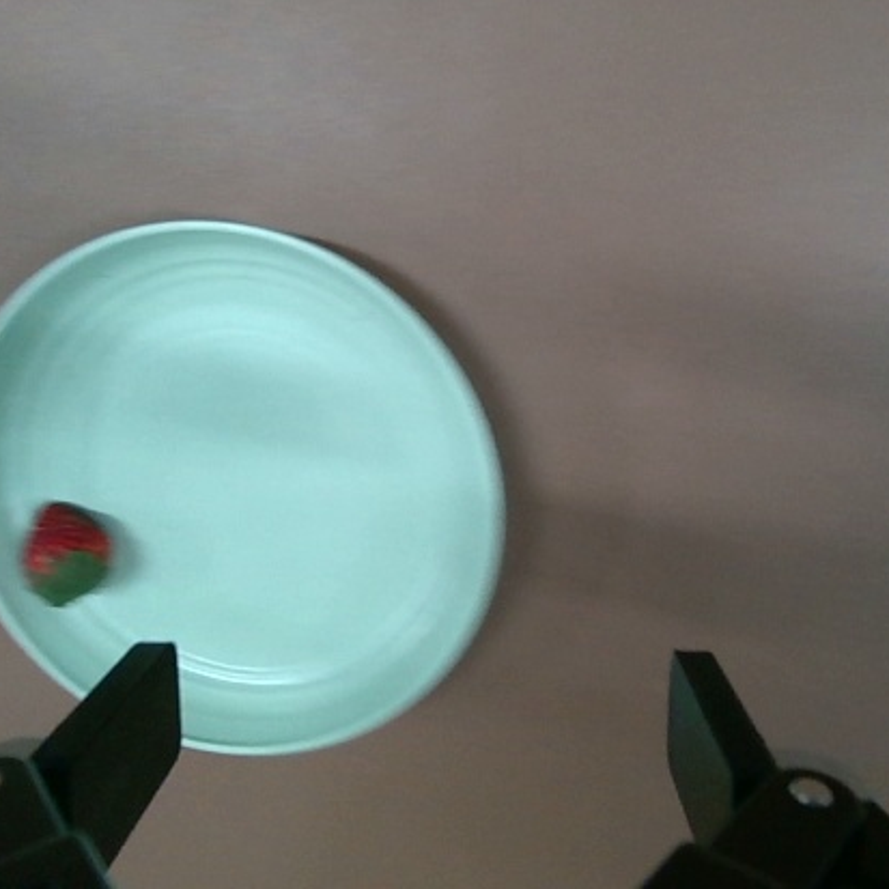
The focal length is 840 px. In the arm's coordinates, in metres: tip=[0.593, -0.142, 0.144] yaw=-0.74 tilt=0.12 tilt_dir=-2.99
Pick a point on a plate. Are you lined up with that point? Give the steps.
Plate: pixel (267, 470)
Spot straight below the gripper: (475, 497)
Error right in the image ≈ -0.080 m
Error up in the image ≈ 0.003 m
Image right, in the arm's axes = (cos(yaw), sin(yaw)) = (cos(-0.74), sin(-0.74)) = (0.738, -0.674)
Image up, in the arm's axes = (-sin(yaw), cos(yaw)) = (0.674, 0.738)
Move = error right * image right + error up * image up = -0.080 * (0.738, -0.674) + 0.003 * (0.674, 0.738) = (-0.057, 0.056) m
New position = tip + move = (0.593, -0.142) + (-0.057, 0.056) = (0.536, -0.086) m
Length of the move = sqrt((-0.057)^2 + 0.056^2) = 0.080 m
Lined up (within 0.02 m)? 0.080 >= 0.02, so no
